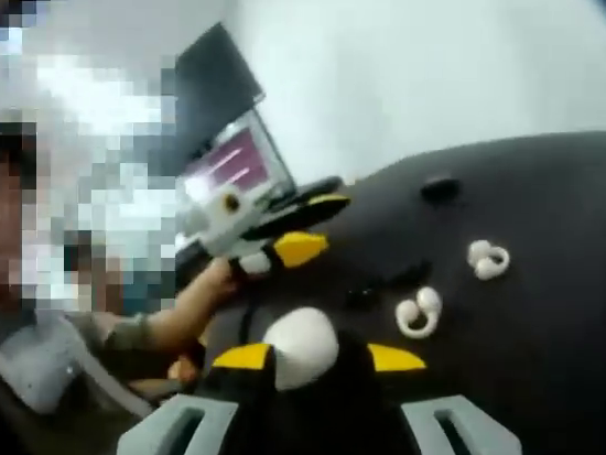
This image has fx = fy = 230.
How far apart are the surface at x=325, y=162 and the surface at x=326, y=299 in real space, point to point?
roughly 1.345 m
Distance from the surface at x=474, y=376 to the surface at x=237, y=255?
Straight line: 0.236 m.
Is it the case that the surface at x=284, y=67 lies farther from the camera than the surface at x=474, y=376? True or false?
True
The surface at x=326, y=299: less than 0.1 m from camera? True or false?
False
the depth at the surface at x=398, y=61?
Approximately 0.518 m.
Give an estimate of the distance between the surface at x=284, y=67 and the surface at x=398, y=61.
Around 0.841 m, point to point.
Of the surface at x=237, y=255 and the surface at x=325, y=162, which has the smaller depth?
The closer one is the surface at x=237, y=255.
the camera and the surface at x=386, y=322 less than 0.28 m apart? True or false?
True
